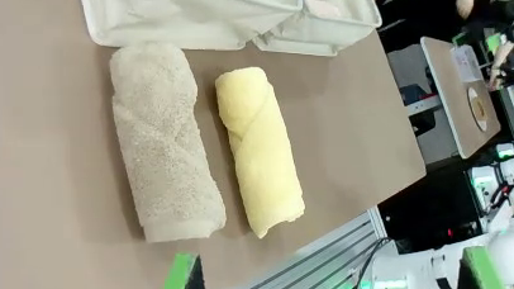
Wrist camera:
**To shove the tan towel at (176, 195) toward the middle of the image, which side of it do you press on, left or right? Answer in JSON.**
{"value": "left"}

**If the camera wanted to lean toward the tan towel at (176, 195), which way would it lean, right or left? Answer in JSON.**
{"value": "left"}

